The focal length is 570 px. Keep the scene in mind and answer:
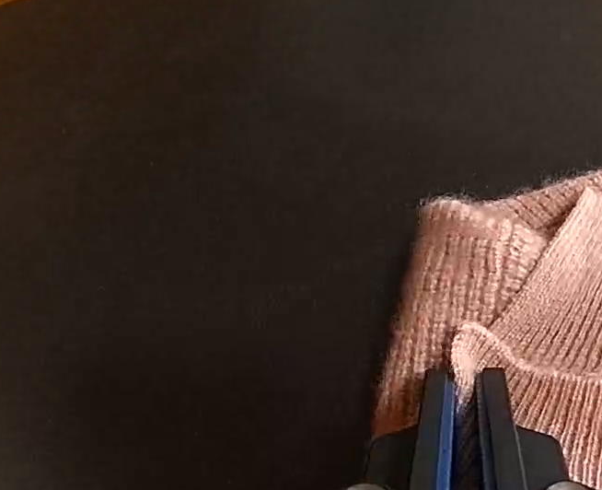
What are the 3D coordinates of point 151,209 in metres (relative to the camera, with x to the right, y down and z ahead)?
(-0.058, -0.013, 0.213)

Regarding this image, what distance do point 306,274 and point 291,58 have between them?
0.138 m

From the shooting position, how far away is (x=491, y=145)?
0.645ft

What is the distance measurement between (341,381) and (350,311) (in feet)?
0.074

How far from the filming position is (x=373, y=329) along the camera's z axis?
0.512 ft

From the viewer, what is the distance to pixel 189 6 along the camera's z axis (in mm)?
350

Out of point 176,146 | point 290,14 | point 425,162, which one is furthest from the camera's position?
point 290,14

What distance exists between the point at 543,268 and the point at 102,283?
0.145m

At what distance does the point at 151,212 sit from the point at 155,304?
0.045 meters

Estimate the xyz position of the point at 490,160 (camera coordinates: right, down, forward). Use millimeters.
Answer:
(66, -30, 192)

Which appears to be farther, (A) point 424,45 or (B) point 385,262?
(A) point 424,45

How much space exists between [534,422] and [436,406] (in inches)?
1.18

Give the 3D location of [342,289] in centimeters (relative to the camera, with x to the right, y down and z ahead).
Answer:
(1.2, 1.3, 16.8)

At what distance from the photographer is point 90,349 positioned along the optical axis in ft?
0.573

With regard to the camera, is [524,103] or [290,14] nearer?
[524,103]

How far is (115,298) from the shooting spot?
0.186 m

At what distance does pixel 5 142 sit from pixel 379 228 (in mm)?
227

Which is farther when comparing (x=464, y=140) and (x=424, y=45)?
(x=424, y=45)

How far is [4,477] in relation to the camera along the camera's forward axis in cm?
14.9

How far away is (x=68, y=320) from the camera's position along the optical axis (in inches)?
7.30

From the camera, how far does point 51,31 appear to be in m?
0.393

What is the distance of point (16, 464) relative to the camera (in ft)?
0.496

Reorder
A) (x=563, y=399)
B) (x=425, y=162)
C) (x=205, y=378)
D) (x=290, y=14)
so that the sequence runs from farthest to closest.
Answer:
(x=290, y=14) > (x=425, y=162) > (x=205, y=378) > (x=563, y=399)
